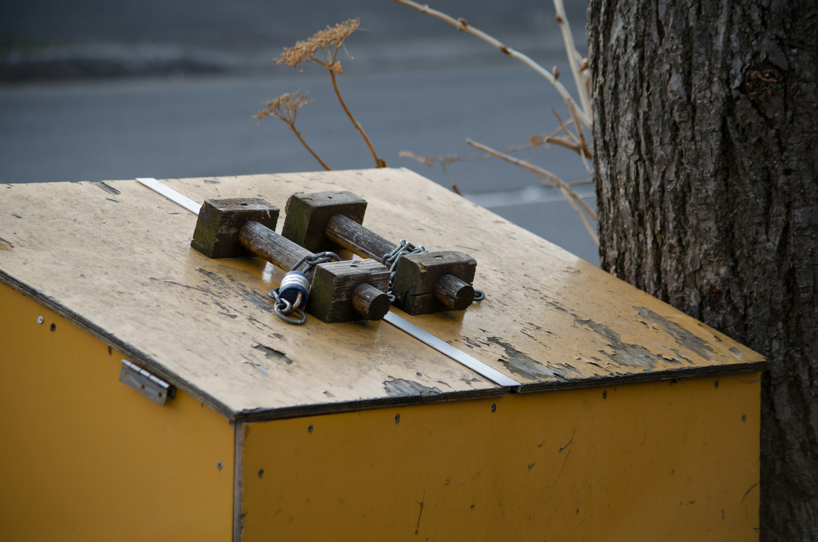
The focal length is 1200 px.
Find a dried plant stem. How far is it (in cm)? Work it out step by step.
Location: (537, 172)
Edges: (467, 139), (596, 218)
Size in pixels = sqrt((596 - 467)^2 + (218 - 139)^2) = 151 px
True size: about 27.7 cm
Depth = focal length * true size / size in pixels = 1200 * 27.7 / 151 = 220.1 cm
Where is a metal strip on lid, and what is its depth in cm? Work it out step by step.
Location: (452, 351)
Edges: (383, 317), (519, 387)
Size in pixels = sqrt((519 - 383)^2 + (387 - 317)^2) = 153 px
True size: about 17.6 cm
Depth = focal length * true size / size in pixels = 1200 * 17.6 / 153 = 138.0 cm
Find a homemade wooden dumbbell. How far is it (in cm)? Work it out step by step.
Location: (284, 254)
Edges: (199, 211), (387, 311)
Size in pixels = sqrt((387 - 199)^2 + (311 - 211)^2) = 213 px
True size: about 25.6 cm
Depth = focal length * true size / size in pixels = 1200 * 25.6 / 213 = 144.2 cm
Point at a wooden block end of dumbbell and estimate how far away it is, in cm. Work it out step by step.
Location: (229, 224)
Edges: (190, 245), (271, 203)
Size in pixels = sqrt((271 - 190)^2 + (245 - 203)^2) = 91 px
True size: about 11.2 cm
Depth = focal length * true size / size in pixels = 1200 * 11.2 / 91 = 147.7 cm
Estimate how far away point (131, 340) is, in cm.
125.3
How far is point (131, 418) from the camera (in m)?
1.28
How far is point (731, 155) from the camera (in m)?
1.61
